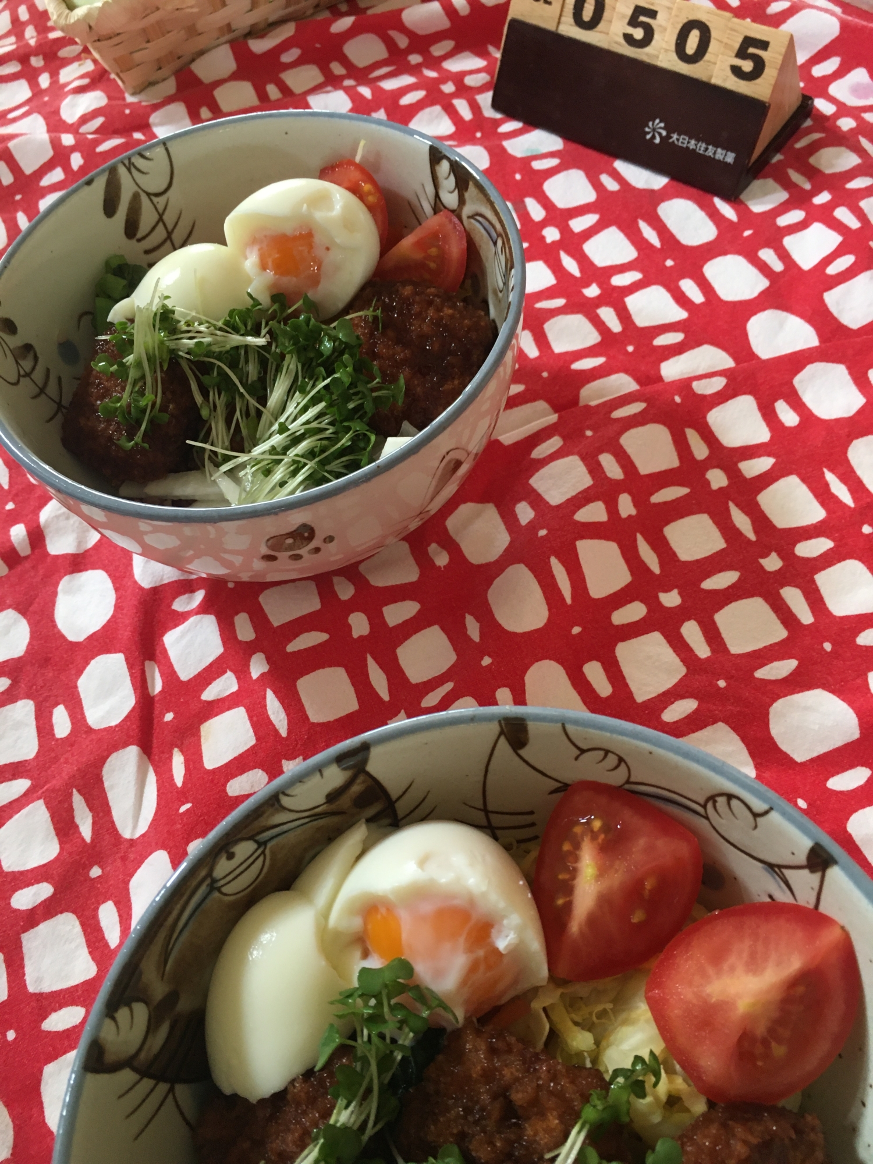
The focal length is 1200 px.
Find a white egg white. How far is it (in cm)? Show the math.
Pixel: (441, 881)
Edge pixels: (343, 881), (539, 918)
Size in pixels = sqrt((539 - 343)^2 + (918 - 881)^2) = 199 px
Actual size ≈ 4.3 cm
Depth = focal length * actual size / size in pixels = 1200 * 4.3 / 199 = 25.9 cm
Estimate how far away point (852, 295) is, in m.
0.384
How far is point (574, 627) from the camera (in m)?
0.334
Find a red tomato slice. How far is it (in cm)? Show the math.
Pixel: (755, 999)
Edge pixels: (671, 1052), (851, 940)
Size in pixels = sqrt((851 - 671)^2 + (1052 - 940)^2) = 212 px
Actual size ≈ 4.3 cm
Depth = focal length * actual size / size in pixels = 1200 * 4.3 / 212 = 24.3 cm
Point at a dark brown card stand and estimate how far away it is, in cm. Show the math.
Pixel: (635, 109)
Edge pixels: (500, 63), (773, 153)
Size in pixels = sqrt((773 - 500)^2 + (153 - 63)^2) = 287 px
Actual size ≈ 10.1 cm
Depth = focal length * actual size / size in pixels = 1200 * 10.1 / 287 = 42.2 cm
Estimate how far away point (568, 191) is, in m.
0.430
